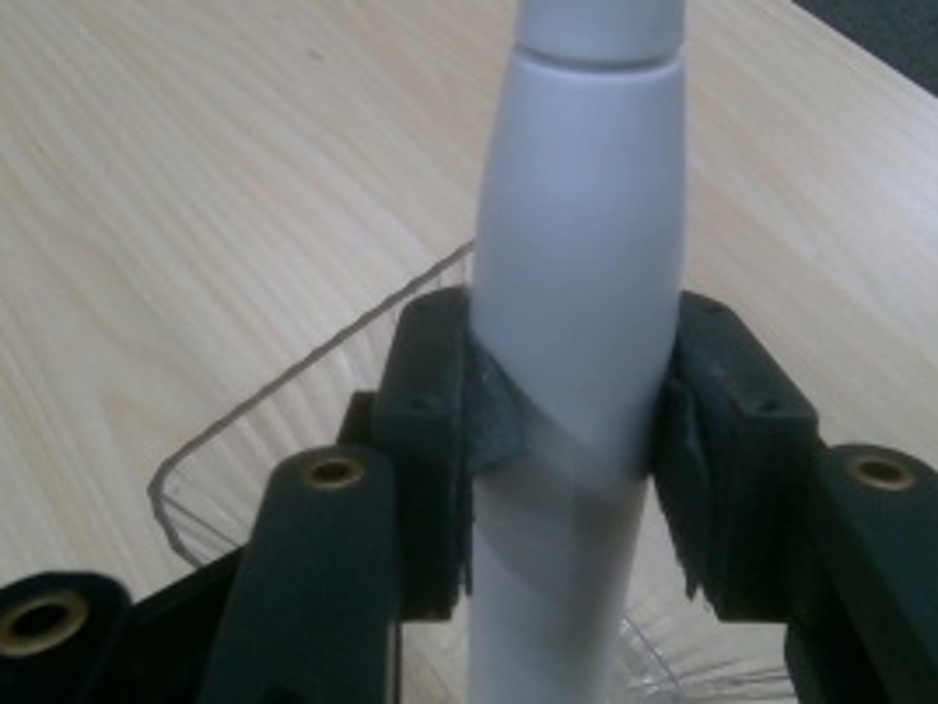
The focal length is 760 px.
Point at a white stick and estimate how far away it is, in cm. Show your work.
Pixel: (575, 299)
Edges: (473, 291), (675, 303)
Size in pixels = √((675 - 473)² + (303 - 291)²) = 202 px
True size ≈ 2.3 cm
Depth = focal length · true size / size in pixels = 760 · 2.3 / 202 = 8.7 cm
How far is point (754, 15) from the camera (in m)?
0.370
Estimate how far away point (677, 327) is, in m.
0.093
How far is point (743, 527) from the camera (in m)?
0.076
